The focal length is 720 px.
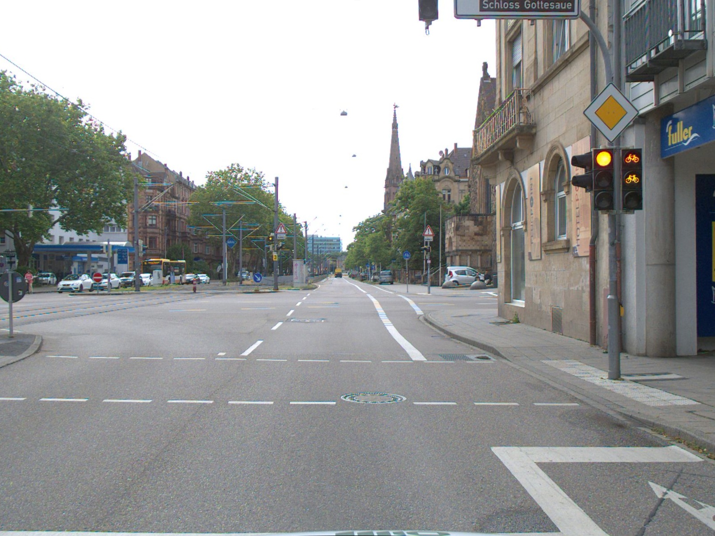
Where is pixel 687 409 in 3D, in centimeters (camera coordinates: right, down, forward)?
(352, 144, 773)

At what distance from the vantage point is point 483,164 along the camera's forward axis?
2268 centimetres

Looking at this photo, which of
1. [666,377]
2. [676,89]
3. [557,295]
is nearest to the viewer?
[666,377]

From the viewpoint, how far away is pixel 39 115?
66.1 meters

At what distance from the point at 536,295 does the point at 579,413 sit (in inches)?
409

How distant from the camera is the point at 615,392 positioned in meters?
8.90

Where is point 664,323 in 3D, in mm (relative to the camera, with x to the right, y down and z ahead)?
(5148, 887, 12122)

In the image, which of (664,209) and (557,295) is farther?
(557,295)

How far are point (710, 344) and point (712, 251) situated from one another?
1.59 meters

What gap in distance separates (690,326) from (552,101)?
6204 mm

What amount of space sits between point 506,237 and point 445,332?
11.9 ft

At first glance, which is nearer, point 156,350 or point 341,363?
point 341,363

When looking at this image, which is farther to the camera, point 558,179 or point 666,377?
point 558,179

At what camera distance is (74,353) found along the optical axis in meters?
12.6

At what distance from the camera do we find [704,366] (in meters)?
10.8

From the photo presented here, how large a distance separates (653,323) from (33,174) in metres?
64.6

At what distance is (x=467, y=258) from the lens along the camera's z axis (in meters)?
72.6

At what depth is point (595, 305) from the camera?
1360cm

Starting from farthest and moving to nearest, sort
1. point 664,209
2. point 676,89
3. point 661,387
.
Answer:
point 664,209
point 676,89
point 661,387

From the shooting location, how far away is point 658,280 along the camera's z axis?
12.2m

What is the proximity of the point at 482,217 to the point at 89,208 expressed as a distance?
4127 cm

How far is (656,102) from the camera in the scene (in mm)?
11549

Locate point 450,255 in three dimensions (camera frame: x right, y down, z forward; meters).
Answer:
(10.00, -1.24, 77.55)
